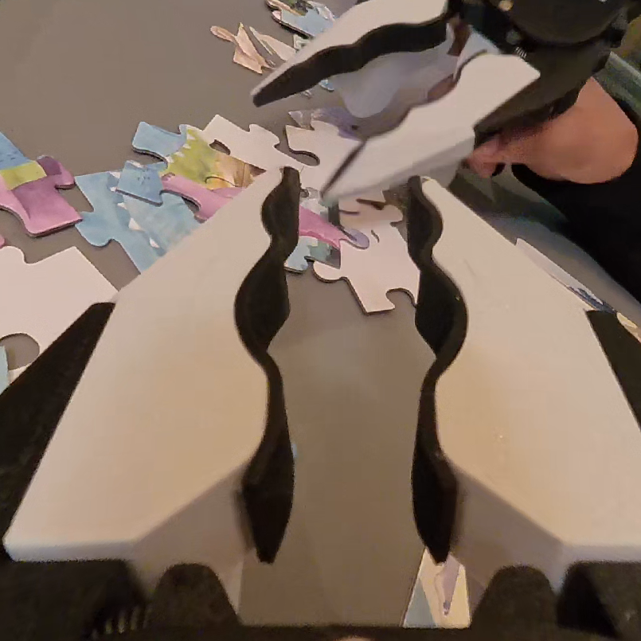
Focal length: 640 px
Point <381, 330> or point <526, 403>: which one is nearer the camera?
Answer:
point <526, 403>
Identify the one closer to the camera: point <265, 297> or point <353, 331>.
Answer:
point <265, 297>
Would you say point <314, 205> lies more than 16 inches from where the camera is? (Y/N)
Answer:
N
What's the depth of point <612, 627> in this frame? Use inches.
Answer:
2.4
